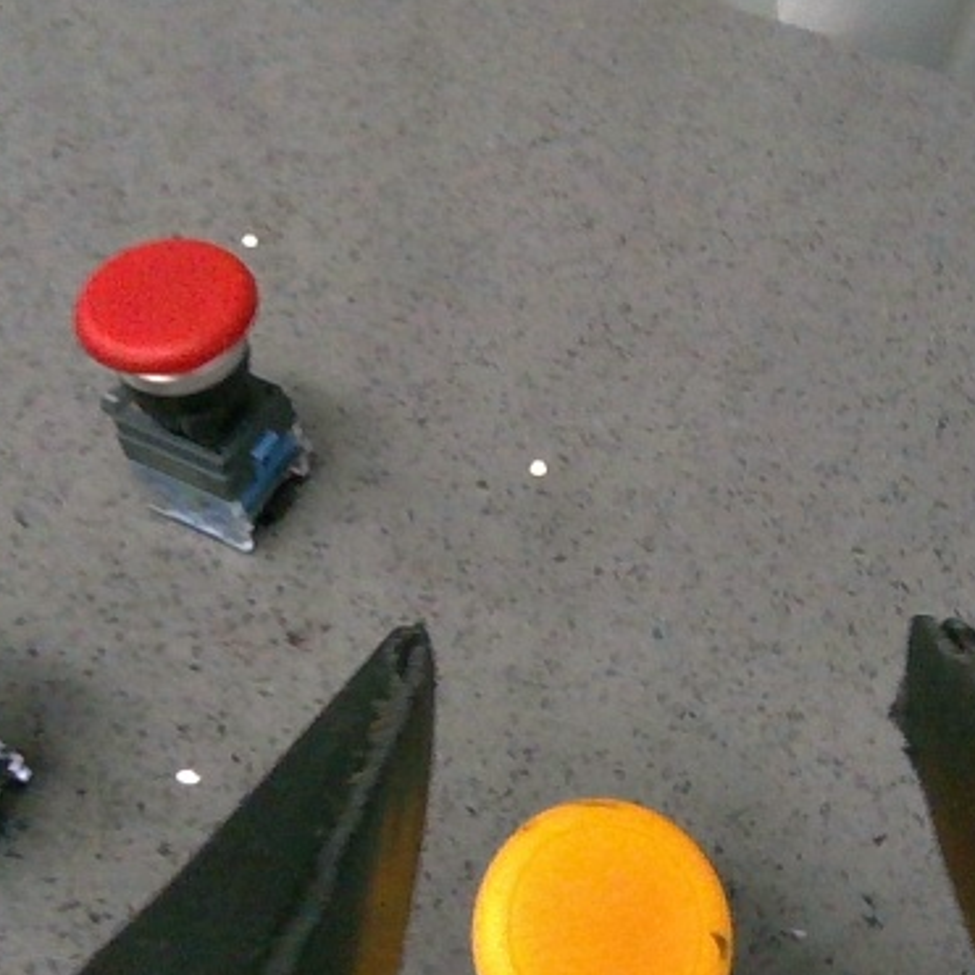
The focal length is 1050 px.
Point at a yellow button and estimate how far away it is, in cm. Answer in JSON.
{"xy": [605, 934], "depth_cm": 15.2}
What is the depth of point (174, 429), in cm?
24.0
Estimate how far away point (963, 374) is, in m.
0.33
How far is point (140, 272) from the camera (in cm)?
23.0
